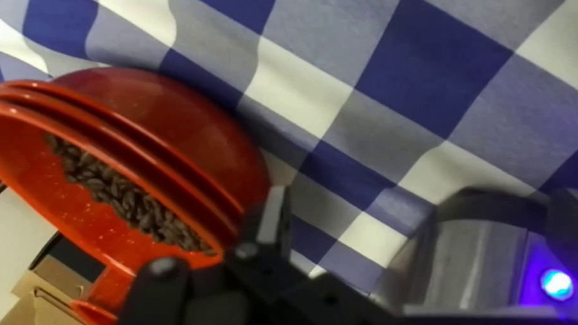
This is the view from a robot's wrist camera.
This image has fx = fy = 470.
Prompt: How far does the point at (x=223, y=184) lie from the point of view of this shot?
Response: Close to 20.7 cm.

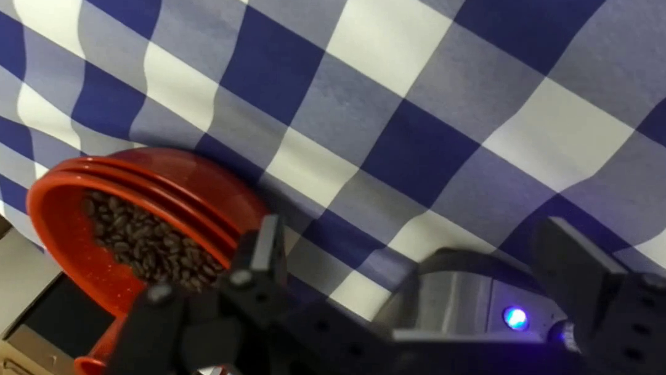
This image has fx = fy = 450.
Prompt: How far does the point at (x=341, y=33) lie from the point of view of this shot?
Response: Close to 20.4 cm.

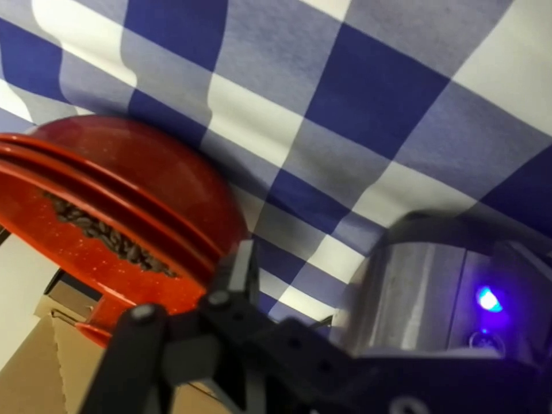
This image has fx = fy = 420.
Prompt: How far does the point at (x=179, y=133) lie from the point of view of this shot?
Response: Close to 24.1 cm.

